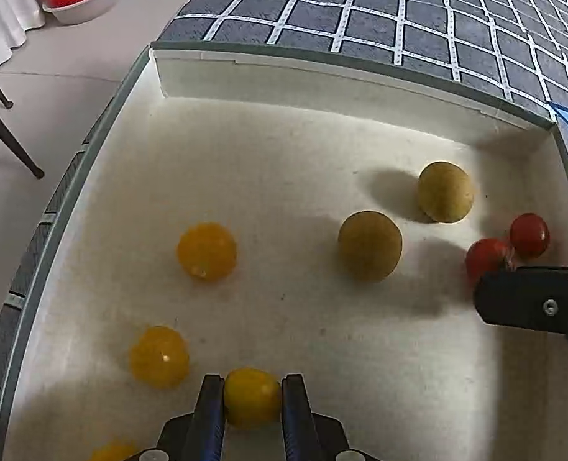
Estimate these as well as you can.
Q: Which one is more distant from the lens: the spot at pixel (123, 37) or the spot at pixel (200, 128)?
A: spot at pixel (123, 37)
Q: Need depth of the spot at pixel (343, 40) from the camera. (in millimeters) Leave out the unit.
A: 228
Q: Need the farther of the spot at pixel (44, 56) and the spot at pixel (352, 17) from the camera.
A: spot at pixel (44, 56)
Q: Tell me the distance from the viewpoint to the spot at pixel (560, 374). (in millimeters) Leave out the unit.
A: 125
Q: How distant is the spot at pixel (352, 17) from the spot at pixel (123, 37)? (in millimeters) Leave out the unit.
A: 1175
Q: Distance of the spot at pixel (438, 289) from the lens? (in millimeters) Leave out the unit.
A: 146
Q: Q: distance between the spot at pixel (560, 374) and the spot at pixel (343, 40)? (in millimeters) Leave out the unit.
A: 223
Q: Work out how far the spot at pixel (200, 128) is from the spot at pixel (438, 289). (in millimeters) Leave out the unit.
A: 131
